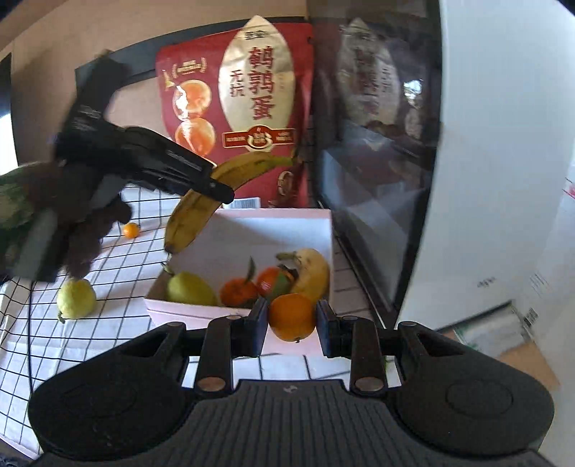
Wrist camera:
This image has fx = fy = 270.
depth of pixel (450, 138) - 0.130 metres.
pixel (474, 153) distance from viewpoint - 0.136 metres.
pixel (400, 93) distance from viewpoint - 0.153 metres.
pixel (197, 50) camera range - 0.339 metres.
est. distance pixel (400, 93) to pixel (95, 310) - 0.446 metres.
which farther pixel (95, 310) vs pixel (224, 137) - Pixel (224, 137).
